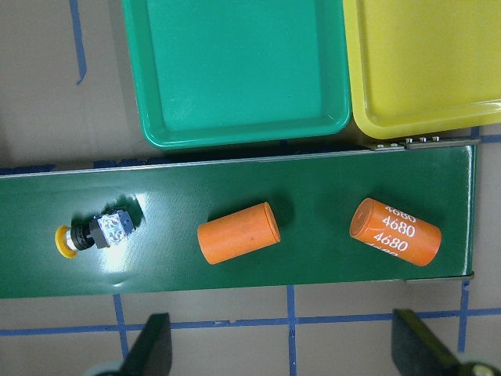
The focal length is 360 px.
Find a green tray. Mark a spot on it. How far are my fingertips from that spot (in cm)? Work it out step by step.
Where the fingertips would meet: pixel (278, 319), depth ≈ 16.0 cm
Green tray: pixel (228, 72), depth ≈ 44.3 cm
Ahead = object depth − fingertip depth = 44.3 − 16.0 = 28.3 cm
Right of the fingertips ≈ -4.0 cm
Down from the fingertips ≈ -19.8 cm
Straight-line distance = √(ahead² + right² + down²) = √(28.3² + (-4.0)² + (-19.8)²) = 34.8 cm
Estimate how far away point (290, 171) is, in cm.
40.0
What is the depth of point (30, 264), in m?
0.433
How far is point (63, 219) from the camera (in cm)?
42.1
